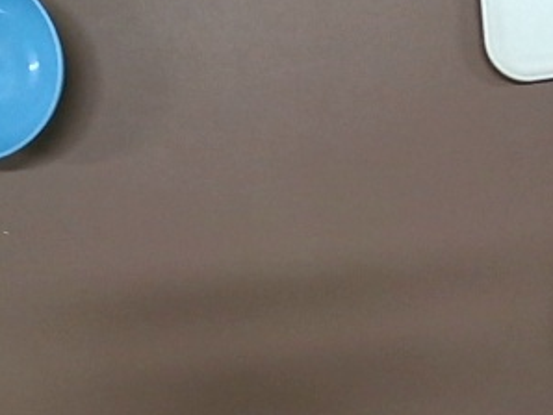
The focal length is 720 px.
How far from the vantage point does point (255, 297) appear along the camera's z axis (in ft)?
1.864

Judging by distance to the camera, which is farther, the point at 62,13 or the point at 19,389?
the point at 19,389

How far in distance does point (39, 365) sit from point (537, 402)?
1.336 feet

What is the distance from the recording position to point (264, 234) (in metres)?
0.562

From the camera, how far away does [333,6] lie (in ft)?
1.777

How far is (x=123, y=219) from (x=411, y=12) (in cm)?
26.9

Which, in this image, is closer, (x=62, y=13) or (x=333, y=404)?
(x=62, y=13)

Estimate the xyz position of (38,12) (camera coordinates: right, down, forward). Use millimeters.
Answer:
(-162, -133, 500)

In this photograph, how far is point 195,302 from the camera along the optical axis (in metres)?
0.569

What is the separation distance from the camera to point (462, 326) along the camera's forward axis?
22.51 inches

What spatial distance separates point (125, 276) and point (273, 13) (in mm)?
232

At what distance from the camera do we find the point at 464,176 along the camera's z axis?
55.8cm

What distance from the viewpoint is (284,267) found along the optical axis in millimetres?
566

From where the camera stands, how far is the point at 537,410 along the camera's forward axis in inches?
22.86

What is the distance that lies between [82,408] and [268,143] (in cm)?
26.1

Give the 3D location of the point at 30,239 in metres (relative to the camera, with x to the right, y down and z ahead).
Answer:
(-0.191, 0.026, 0.563)

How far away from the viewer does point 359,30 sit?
54.4 cm

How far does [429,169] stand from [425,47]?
0.303ft

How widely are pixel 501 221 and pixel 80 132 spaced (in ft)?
1.093

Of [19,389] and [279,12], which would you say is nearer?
[279,12]

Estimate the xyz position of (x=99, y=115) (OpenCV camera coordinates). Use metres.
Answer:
(-0.133, -0.069, 0.551)
